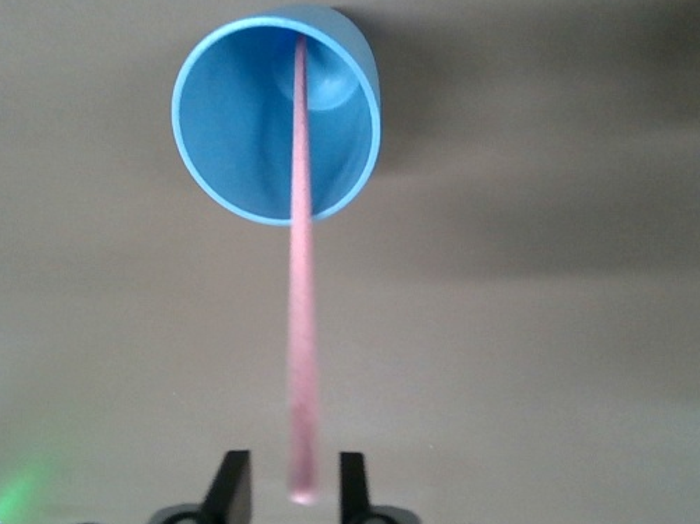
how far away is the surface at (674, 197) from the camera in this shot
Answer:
About 30.7 centimeters
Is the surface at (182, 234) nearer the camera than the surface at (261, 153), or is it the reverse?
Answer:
The surface at (261, 153)
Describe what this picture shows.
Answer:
A blue cup sits on a grey surface with a long, thin pink stick poking out of it toward the black jaws of a gripper.
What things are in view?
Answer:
A blue cup, a pink stick, two black gripper jaws and a grey surface.
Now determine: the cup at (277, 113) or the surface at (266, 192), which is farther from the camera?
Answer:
The cup at (277, 113)
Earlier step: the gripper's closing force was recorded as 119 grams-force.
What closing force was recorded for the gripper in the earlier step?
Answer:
119 grams-force
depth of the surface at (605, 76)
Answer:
About 27.6 centimeters
